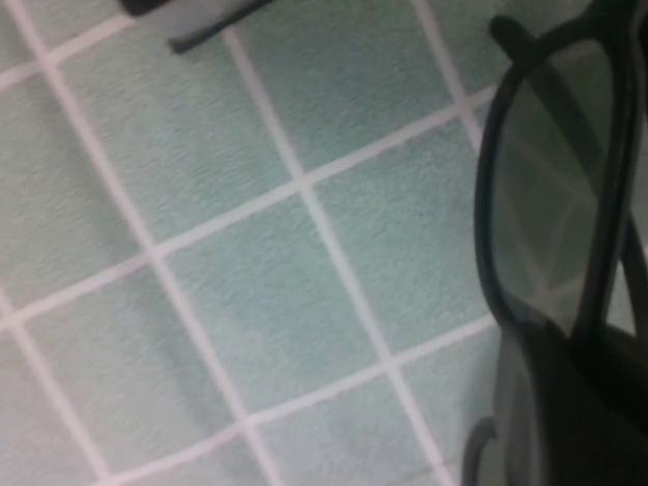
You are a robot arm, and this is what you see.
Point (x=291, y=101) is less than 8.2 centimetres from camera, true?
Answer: no
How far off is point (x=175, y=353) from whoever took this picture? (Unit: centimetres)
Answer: 16.2 centimetres
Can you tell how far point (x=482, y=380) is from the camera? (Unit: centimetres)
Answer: 15.9 centimetres
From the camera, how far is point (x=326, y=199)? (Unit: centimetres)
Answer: 15.4 centimetres
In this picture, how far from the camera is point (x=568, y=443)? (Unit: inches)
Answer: 2.8 inches
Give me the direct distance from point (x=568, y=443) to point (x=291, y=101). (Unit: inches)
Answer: 4.1 inches
